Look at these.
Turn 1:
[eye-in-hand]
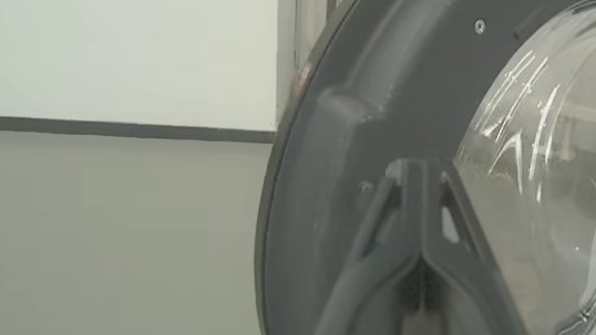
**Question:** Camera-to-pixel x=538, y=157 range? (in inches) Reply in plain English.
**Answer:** Its depth is about 11.8 inches.

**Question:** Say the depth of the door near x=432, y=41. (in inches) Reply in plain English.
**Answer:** Depth: 10.5 inches.

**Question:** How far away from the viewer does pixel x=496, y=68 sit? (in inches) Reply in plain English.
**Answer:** Around 11.6 inches.

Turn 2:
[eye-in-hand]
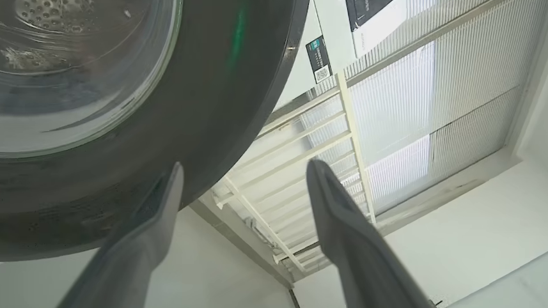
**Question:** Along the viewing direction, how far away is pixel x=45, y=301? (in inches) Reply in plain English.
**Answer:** About 25.3 inches from the camera.

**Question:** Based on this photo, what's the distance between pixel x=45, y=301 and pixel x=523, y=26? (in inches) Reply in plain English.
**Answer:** Just about 110.6 inches.

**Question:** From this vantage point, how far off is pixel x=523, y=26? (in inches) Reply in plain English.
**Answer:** Depth: 81.7 inches.

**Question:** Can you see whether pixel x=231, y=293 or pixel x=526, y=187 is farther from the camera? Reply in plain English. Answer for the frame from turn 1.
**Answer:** That would be pixel x=231, y=293.

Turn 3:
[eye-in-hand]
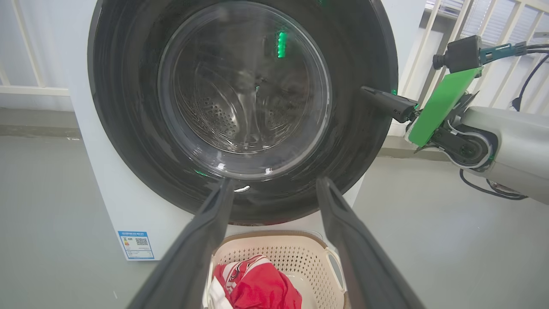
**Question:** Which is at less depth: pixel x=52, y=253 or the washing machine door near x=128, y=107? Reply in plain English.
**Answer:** The washing machine door near x=128, y=107, it seems.

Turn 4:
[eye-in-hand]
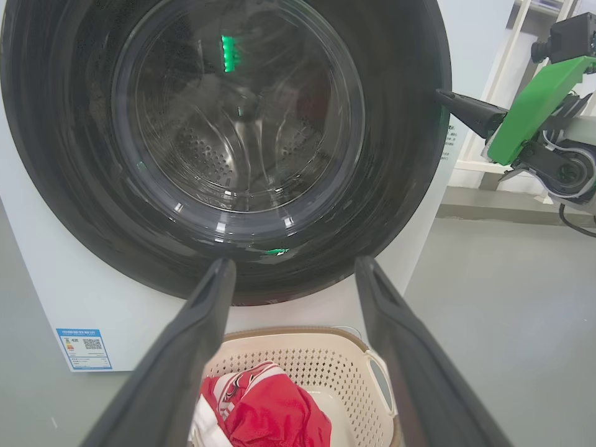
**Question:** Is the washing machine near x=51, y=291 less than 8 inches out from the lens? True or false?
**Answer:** False

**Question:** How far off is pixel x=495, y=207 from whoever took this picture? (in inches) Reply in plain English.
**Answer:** About 59.6 inches from the camera.

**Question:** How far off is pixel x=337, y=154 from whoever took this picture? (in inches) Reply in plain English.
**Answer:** Its depth is about 17.1 inches.

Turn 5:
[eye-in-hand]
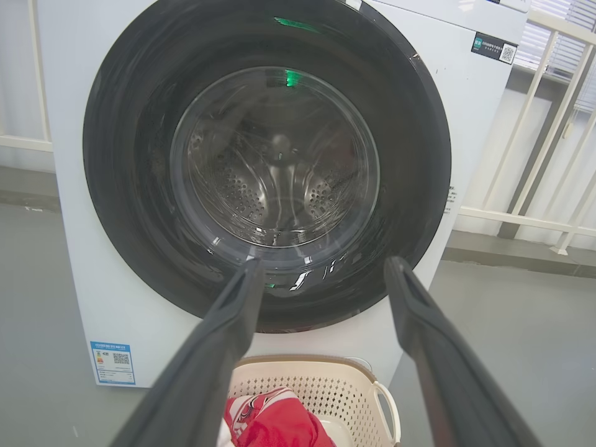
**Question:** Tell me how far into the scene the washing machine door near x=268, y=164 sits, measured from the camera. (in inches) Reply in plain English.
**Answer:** Somewhere near 19.9 inches.

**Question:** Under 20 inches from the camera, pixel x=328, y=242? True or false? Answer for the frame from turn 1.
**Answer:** True

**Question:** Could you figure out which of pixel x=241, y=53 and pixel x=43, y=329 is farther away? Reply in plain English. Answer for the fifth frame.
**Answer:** Pixel x=43, y=329 is farther.

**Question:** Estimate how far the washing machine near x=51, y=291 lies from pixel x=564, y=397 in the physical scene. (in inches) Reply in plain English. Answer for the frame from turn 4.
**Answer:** Around 41.7 inches.

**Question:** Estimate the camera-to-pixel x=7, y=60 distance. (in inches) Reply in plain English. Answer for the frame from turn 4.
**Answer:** The camera is 10.9 inches from pixel x=7, y=60.

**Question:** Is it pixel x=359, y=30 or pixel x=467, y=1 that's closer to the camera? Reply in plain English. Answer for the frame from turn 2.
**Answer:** It's pixel x=359, y=30.

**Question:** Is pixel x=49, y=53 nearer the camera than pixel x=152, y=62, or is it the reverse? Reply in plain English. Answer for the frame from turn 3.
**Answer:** Should be pixel x=152, y=62.

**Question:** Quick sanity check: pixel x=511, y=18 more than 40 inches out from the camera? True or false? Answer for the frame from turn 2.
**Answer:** True

